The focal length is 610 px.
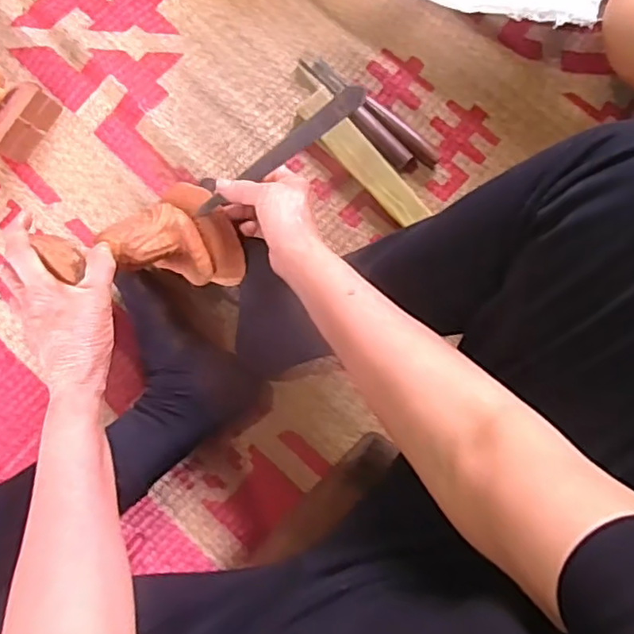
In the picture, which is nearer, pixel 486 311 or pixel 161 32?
pixel 486 311

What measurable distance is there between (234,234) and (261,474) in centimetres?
25.9

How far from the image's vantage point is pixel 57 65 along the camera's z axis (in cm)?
63.4

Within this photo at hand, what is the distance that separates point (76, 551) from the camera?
401 mm

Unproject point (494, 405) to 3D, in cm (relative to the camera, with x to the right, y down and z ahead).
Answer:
(10.4, 4.8, 38.7)

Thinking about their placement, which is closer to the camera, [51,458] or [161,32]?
[51,458]

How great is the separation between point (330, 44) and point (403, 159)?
155mm

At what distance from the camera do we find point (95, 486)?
424 millimetres

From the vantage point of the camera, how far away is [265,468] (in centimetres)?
67.4

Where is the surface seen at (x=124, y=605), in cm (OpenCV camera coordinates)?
(-12.1, 17.1, 40.5)

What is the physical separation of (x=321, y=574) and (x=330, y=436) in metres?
0.215

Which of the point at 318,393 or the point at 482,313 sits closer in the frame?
the point at 482,313

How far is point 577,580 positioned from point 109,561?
274mm

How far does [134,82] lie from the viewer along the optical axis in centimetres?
64.0

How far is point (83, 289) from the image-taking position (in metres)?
0.455

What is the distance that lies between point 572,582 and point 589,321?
5.85 inches

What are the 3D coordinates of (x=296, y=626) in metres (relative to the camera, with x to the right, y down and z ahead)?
(-0.016, 0.186, 0.420)

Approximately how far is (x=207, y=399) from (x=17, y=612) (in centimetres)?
25.0

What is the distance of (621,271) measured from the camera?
0.356 m

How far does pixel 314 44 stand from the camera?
64.2 centimetres

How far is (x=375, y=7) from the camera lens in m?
0.639
